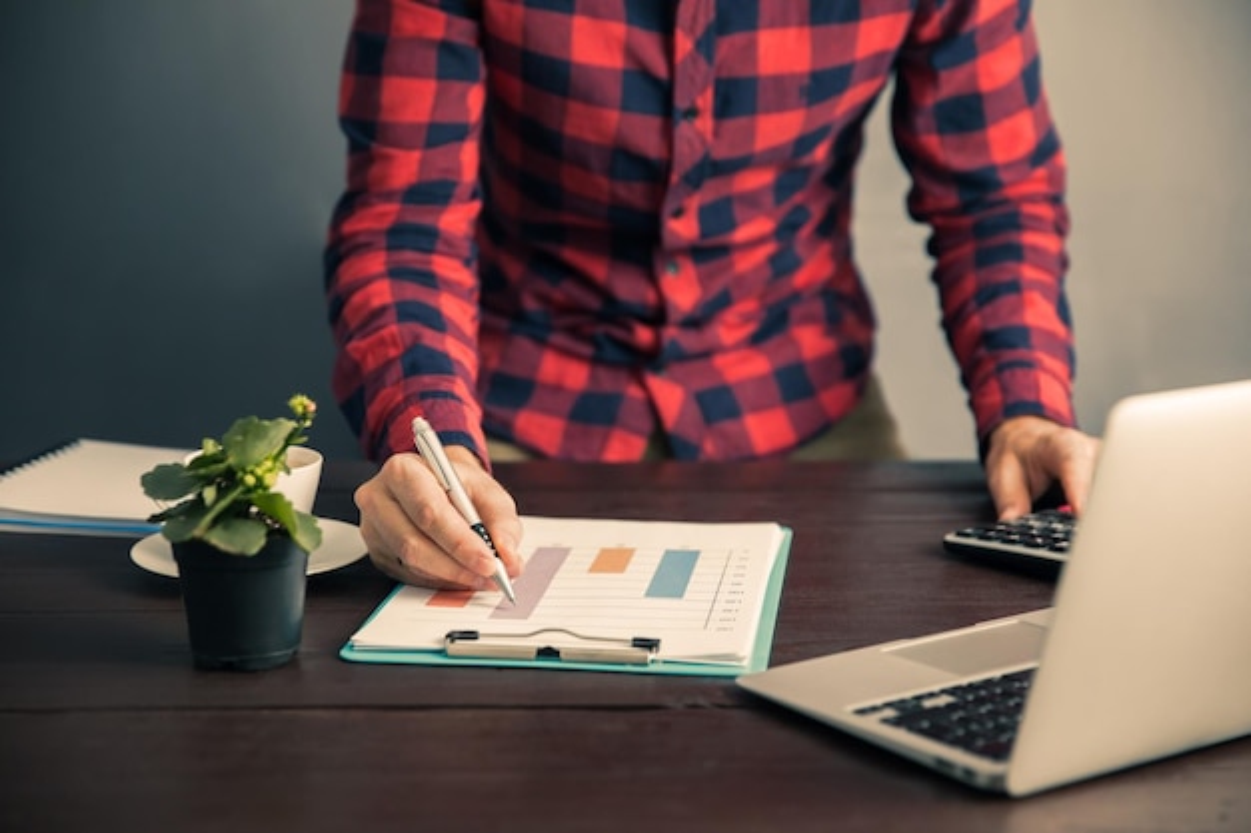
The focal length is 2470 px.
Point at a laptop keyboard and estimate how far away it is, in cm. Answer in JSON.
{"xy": [964, 714], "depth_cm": 123.6}
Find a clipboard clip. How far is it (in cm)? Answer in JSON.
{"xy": [552, 650], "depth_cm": 136.1}
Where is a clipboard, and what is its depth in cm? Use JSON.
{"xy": [588, 644], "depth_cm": 136.6}
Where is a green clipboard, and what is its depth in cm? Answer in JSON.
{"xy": [620, 668], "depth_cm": 135.0}
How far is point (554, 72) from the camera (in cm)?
199.3
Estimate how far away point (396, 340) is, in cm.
182.0
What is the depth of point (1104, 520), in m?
1.12
